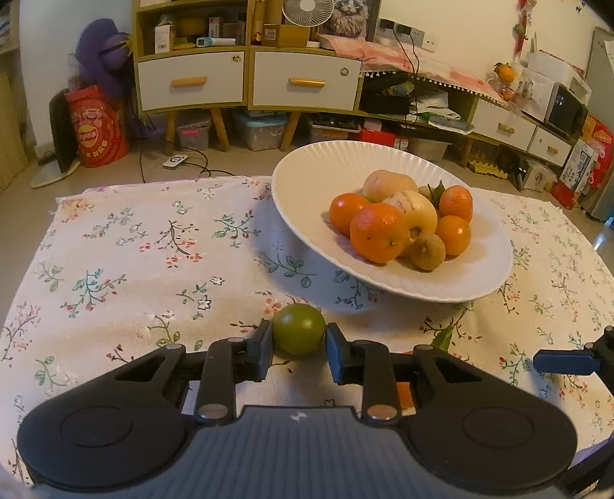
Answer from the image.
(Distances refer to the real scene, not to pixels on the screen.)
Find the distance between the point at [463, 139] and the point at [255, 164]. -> 98.6 cm
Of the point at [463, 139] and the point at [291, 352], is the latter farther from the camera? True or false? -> false
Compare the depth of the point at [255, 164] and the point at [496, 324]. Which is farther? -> the point at [255, 164]
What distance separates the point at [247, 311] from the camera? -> 17.1 cm
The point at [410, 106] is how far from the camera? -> 92.5 cm
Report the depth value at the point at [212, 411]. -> 6.0 cm
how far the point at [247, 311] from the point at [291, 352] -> 3.9 cm
